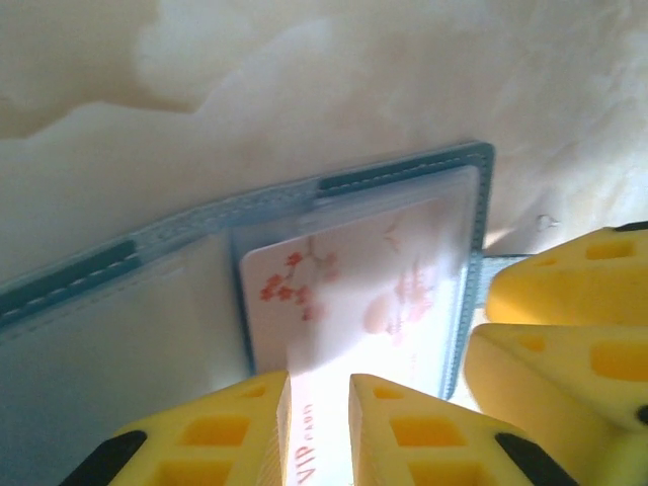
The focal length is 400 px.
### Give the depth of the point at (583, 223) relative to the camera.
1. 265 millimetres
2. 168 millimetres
2

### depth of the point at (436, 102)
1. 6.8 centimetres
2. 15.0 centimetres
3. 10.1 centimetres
3

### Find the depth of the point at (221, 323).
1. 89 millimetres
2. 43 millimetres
1

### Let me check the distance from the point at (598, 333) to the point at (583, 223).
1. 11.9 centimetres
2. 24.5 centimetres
1

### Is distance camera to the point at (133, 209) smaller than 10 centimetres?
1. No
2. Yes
2

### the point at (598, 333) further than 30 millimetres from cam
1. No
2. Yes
2

